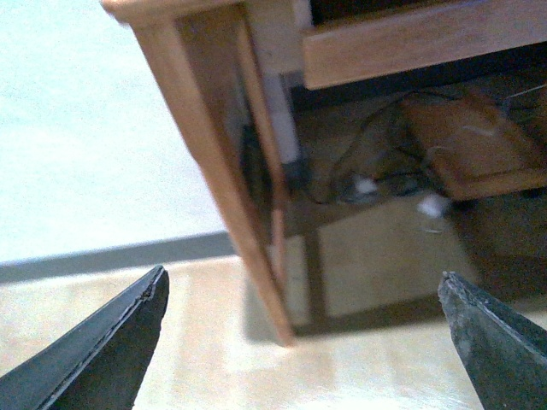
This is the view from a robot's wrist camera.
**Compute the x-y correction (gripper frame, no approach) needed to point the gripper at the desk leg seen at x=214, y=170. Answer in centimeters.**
Move 7.5 cm left and 8.6 cm down.

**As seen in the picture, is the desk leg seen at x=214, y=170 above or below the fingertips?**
The desk leg seen at x=214, y=170 appears above the fingertips in the picture.

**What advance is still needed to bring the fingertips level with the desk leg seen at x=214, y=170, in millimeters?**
The desk leg seen at x=214, y=170: 281 mm.

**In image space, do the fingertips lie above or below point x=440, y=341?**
In the photo, the fingertips are above point x=440, y=341.

